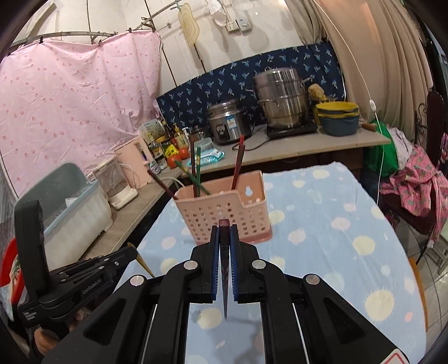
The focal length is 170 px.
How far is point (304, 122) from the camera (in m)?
0.83
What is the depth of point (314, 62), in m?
0.83
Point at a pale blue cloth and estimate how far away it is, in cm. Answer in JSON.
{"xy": [330, 231], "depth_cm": 32.7}
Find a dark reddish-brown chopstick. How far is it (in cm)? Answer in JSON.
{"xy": [171, 195], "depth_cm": 35.4}
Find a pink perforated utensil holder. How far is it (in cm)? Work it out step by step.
Position in the image: (243, 205)
Edge pixels: (184, 220), (266, 204)
Size in pixels = sqrt((266 - 184)^2 + (220 - 204)^2) = 84 px
True size: about 18.1 cm
Distance = focal length * true size / size in pixels = 170 * 18.1 / 84 = 36.6 cm
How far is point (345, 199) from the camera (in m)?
0.39
